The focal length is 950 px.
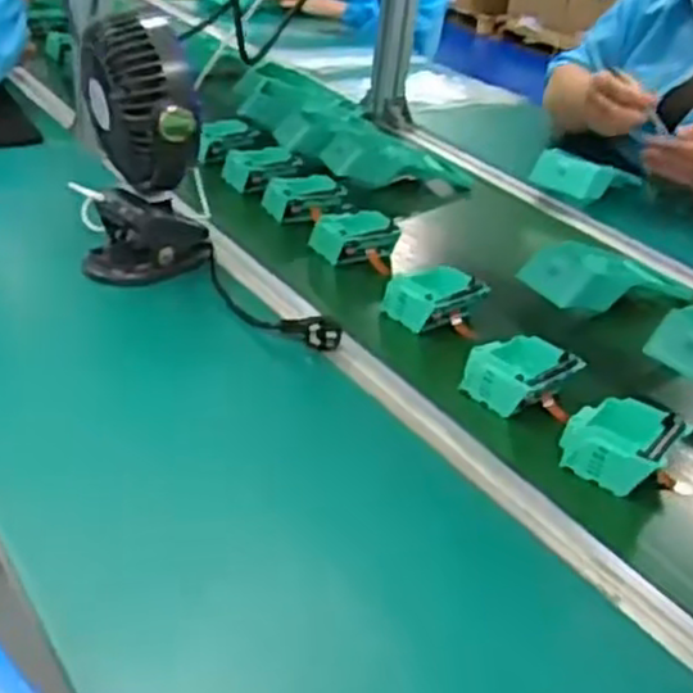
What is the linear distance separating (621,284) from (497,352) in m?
0.248

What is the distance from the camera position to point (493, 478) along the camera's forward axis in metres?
0.696

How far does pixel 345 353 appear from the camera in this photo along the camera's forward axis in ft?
2.787

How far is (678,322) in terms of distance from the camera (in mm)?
869

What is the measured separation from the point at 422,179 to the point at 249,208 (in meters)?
0.271

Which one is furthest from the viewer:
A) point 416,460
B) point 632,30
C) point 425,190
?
point 632,30

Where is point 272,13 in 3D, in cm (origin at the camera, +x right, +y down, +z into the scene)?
(-18.4, -83.3, 241.4)

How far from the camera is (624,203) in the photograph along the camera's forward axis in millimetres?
1338

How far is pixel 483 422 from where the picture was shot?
825 mm

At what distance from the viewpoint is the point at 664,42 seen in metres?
1.438

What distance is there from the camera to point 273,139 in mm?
1343

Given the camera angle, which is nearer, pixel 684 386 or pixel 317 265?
pixel 684 386

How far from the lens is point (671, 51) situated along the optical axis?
4.673 feet

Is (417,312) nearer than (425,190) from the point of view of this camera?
Yes

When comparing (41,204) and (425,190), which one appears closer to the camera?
(41,204)

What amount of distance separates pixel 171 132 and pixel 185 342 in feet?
0.608

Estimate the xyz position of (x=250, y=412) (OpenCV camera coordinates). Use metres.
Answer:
(-0.081, 0.056, 0.814)

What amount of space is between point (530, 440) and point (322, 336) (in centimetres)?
20.4

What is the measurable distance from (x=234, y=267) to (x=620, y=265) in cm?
43.4

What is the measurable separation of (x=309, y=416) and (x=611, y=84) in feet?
2.254

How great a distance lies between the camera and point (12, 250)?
1.013 metres

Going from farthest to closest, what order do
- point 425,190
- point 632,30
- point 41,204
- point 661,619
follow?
1. point 632,30
2. point 425,190
3. point 41,204
4. point 661,619

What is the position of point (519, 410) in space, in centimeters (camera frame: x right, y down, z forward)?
(14.5, 5.3, 79.1)
